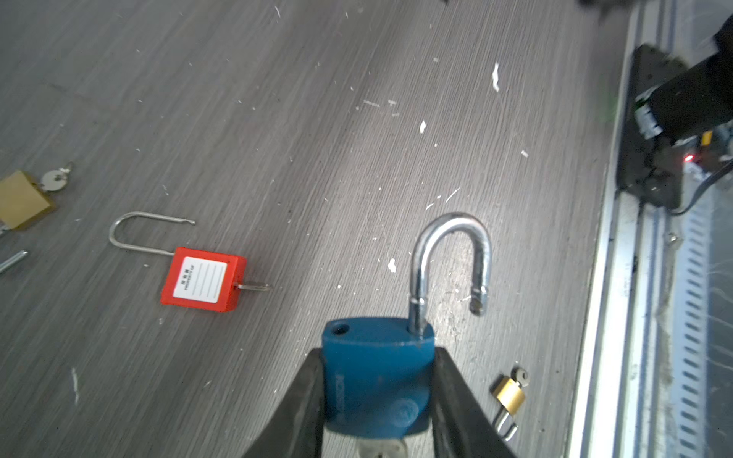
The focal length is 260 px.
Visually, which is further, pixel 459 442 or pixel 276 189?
pixel 276 189

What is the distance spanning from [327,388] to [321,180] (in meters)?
0.178

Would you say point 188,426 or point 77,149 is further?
point 77,149

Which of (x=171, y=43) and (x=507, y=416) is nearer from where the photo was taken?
(x=507, y=416)

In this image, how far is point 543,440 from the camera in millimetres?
219

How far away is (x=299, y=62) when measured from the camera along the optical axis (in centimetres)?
26.2

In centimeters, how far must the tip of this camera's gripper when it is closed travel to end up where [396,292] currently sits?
13.4

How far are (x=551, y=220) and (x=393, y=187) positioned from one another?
0.553 feet

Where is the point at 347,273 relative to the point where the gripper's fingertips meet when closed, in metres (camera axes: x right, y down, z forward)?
(-0.024, -0.007, 0.129)

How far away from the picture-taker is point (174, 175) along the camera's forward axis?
220mm

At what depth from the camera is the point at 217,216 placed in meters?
0.218

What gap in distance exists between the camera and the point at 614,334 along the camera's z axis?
0.248 meters

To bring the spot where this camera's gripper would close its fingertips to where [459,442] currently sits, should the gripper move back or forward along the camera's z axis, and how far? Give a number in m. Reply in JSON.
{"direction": "back", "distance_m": 0.032}

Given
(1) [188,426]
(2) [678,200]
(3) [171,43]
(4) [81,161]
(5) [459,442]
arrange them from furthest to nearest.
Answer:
1. (2) [678,200]
2. (3) [171,43]
3. (4) [81,161]
4. (1) [188,426]
5. (5) [459,442]

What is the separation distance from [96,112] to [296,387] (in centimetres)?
29.7

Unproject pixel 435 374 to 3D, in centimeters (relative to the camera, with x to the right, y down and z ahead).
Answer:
(1.9, 4.8, 8.4)

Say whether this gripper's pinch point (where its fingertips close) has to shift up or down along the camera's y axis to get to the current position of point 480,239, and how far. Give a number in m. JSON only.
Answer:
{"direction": "up", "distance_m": 0.044}

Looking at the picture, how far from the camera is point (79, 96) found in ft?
0.731

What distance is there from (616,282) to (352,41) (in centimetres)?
36.2

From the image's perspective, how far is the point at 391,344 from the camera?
8.2 centimetres

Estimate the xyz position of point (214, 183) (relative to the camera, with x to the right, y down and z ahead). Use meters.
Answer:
(-0.142, -0.029, 0.223)

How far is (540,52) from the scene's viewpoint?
1.031 ft

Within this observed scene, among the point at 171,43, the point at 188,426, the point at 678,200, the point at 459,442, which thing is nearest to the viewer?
the point at 459,442

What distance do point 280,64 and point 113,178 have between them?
0.569ft

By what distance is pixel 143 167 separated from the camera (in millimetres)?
218

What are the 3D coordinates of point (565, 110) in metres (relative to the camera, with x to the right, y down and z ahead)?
(0.221, -0.118, 0.300)

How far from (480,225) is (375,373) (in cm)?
5.8
